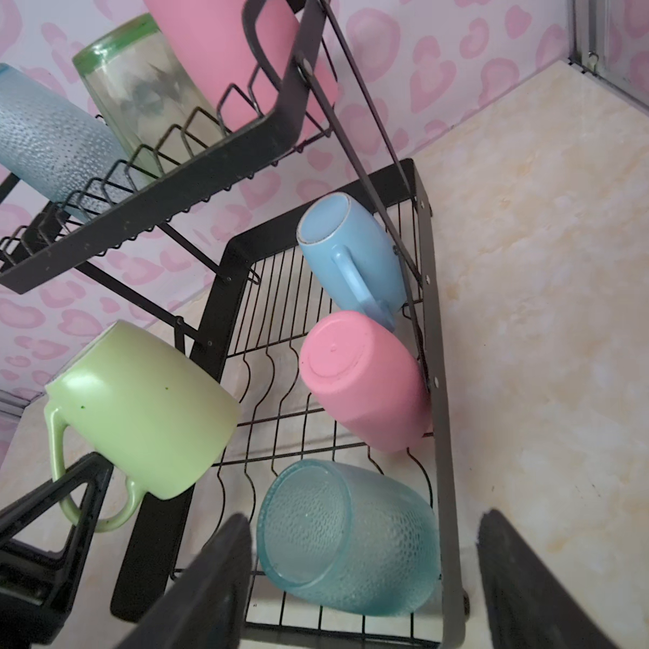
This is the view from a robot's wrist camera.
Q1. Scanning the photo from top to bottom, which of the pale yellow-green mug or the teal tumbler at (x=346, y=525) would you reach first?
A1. the pale yellow-green mug

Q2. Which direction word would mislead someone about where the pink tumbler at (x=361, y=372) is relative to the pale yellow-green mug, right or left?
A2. left

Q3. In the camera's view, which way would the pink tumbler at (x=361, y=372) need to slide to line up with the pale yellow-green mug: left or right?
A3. left

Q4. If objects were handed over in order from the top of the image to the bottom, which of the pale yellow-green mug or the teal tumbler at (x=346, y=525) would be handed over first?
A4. the pale yellow-green mug

